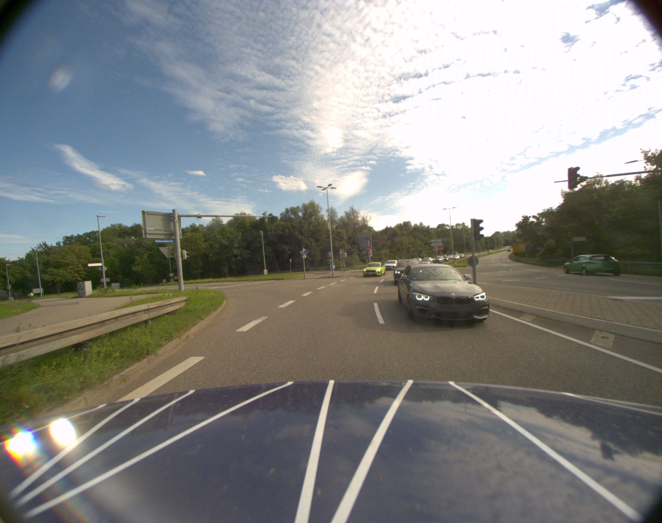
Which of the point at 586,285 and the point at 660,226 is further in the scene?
the point at 660,226

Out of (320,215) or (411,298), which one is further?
(320,215)

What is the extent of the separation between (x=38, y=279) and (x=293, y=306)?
11267 centimetres

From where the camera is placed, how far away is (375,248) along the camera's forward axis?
66.2m

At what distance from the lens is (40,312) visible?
981 centimetres

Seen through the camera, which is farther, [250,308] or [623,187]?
[623,187]

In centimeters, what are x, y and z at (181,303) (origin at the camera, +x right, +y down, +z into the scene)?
(-473, 124, 729)

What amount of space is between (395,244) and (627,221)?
52.7 meters

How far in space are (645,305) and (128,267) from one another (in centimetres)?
9047

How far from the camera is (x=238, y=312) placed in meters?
8.12

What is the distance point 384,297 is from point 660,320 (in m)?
7.28

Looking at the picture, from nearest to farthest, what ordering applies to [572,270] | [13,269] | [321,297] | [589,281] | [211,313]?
[211,313] → [321,297] → [589,281] → [572,270] → [13,269]

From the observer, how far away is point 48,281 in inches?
2766

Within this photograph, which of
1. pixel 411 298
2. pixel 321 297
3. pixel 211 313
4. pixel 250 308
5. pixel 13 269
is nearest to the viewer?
pixel 411 298

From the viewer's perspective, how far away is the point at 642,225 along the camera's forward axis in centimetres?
2056

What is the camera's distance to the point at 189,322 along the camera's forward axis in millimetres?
5850

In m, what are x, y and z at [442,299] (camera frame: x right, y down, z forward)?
(2.76, 0.88, 5.84)

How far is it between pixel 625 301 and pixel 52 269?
11287cm

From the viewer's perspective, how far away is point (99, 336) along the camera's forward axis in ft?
11.8

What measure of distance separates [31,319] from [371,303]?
40.1 feet

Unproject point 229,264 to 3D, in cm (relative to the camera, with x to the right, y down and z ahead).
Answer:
(-2608, 22, 5888)

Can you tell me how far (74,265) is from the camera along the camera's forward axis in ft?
249

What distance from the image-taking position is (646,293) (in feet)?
29.8
